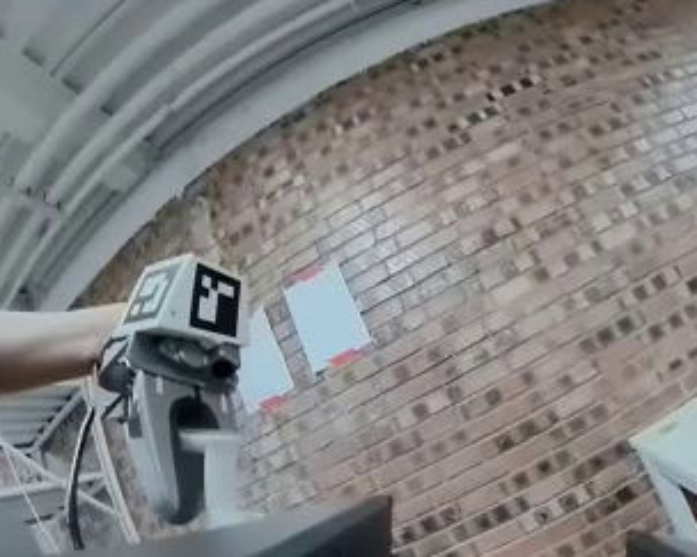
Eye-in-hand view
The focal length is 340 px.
more remote of point (670, 239) and point (432, 85): point (432, 85)
measured distance point (500, 21) to point (365, 63): 22.8 inches
point-to-point distance point (271, 356)–point (432, 85): 43.5 inches
point (500, 21) z-depth: 48.4 inches
more distant of point (365, 63) / point (530, 537): point (365, 63)
